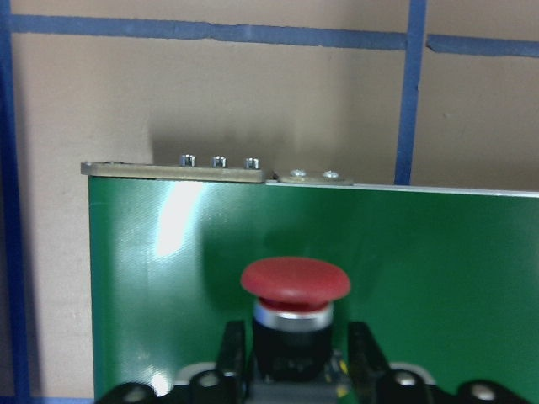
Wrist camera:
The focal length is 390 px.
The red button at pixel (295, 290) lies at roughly fourteen centimetres from the camera.
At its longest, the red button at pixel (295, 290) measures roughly four centimetres.
